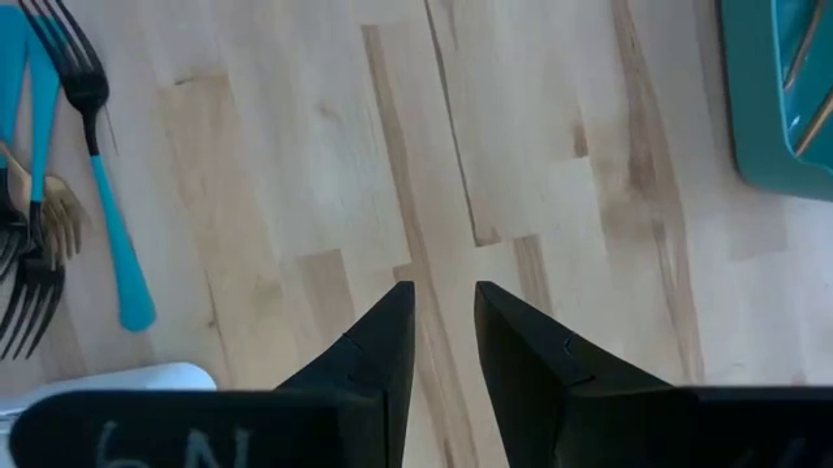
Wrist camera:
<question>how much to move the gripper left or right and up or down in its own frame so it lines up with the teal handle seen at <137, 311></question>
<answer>18.9 centimeters to the left; 8.8 centimeters down</answer>
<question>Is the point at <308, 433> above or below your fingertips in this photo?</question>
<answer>below</answer>
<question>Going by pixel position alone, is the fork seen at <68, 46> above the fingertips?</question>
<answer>yes</answer>
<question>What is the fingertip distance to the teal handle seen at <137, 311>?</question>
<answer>25.1 centimeters</answer>
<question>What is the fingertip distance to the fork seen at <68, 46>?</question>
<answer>29.6 centimeters</answer>
